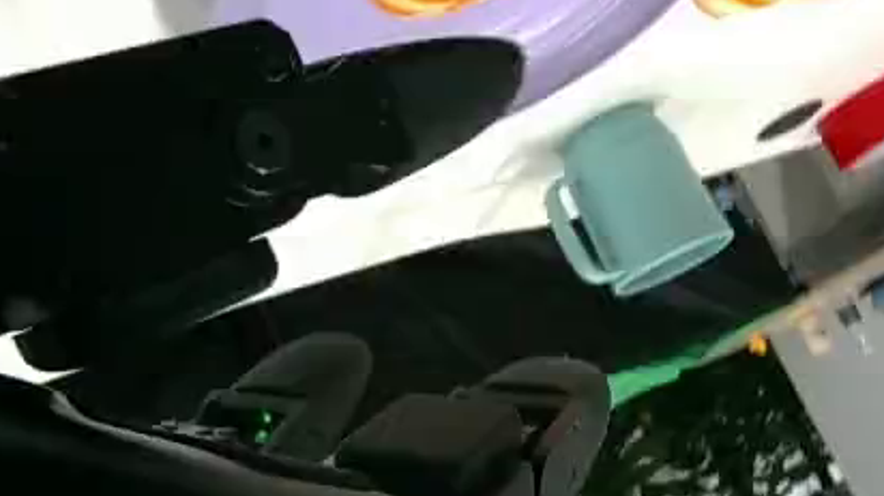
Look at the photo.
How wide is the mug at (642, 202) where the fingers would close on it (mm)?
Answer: 92 millimeters
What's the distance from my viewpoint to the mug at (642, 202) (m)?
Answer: 0.479 meters
